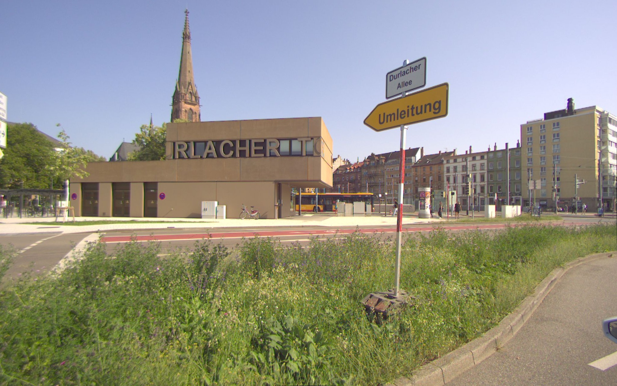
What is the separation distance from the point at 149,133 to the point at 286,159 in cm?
6842

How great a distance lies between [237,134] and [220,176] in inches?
135

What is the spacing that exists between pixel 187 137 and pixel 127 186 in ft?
22.3

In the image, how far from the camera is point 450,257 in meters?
6.72

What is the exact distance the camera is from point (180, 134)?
25.7m

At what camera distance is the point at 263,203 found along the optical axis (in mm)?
24530

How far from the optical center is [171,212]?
2581 cm

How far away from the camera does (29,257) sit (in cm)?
727

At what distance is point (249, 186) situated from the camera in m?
24.7

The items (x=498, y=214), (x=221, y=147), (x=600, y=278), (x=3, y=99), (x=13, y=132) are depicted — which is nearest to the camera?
(x=600, y=278)

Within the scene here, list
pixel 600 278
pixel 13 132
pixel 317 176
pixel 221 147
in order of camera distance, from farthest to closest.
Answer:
pixel 13 132
pixel 221 147
pixel 317 176
pixel 600 278

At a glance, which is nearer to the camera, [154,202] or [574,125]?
[154,202]

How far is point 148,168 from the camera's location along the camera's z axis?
2615cm

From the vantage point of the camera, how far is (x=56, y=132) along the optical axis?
1930 cm

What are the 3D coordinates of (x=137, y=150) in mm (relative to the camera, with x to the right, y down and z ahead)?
(-43101, -10784, 78428)

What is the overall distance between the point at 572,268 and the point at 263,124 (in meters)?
21.2

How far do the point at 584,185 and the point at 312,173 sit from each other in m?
83.6

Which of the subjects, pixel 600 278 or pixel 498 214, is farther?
pixel 498 214

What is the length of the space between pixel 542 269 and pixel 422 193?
24484 millimetres

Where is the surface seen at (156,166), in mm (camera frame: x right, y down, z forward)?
(-12758, -2298, 26055)

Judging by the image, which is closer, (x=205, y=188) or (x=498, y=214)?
(x=205, y=188)

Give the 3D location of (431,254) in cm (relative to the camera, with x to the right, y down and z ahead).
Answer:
(259, 122, 679)

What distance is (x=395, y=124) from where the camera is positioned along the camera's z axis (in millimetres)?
3940
